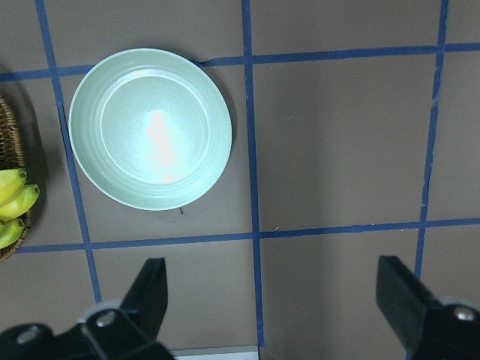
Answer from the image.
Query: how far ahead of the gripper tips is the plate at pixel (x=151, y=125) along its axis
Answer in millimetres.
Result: About 296 millimetres.
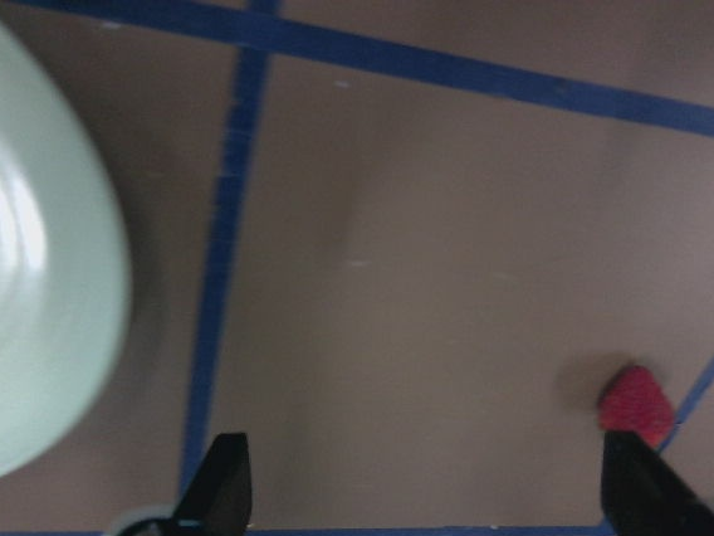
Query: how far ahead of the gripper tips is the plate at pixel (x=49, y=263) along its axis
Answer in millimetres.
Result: About 36 millimetres.
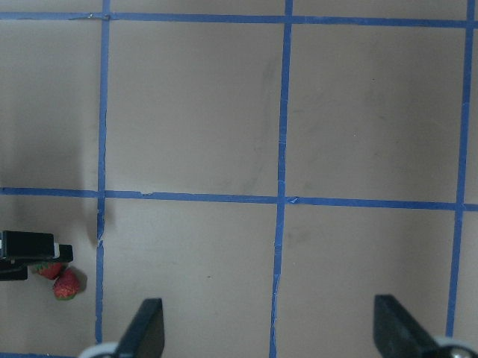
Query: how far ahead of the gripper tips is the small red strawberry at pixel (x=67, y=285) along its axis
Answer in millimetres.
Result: About 291 millimetres.
